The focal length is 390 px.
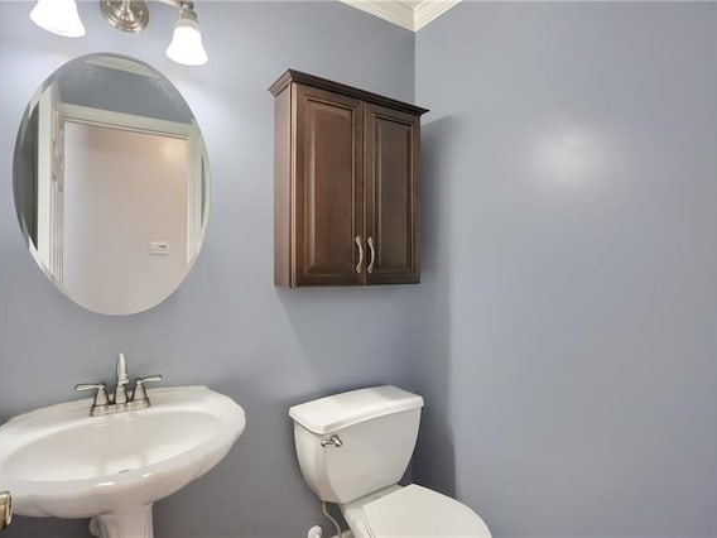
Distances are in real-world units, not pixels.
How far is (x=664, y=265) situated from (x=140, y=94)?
5.47 ft

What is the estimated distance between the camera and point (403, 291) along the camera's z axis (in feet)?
6.17

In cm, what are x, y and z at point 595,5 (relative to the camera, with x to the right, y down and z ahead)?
(75, -83, 126)

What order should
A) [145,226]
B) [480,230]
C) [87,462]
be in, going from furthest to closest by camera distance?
[480,230]
[145,226]
[87,462]

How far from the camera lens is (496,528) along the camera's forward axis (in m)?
1.52

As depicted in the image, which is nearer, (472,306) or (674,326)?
(674,326)

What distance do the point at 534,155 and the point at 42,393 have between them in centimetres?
175

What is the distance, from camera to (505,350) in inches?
59.2

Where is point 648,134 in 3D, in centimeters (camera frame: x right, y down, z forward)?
(84, -39, 115)

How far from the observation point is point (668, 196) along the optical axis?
1111 mm

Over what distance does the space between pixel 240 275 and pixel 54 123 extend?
71 cm

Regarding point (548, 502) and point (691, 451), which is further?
point (548, 502)

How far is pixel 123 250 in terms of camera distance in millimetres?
1230

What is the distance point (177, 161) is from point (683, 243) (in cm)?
155

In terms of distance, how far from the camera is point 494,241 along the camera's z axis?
5.08ft

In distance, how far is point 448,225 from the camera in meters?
1.73

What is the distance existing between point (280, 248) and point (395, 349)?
77cm

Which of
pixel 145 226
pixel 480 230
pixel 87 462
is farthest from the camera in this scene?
pixel 480 230

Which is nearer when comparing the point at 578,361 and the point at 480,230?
the point at 578,361

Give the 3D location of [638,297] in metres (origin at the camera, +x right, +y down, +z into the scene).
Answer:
(0.82, 0.08, 1.17)

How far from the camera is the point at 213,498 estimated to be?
1363 millimetres

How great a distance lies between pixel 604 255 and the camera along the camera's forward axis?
124 centimetres

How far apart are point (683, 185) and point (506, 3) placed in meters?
0.95
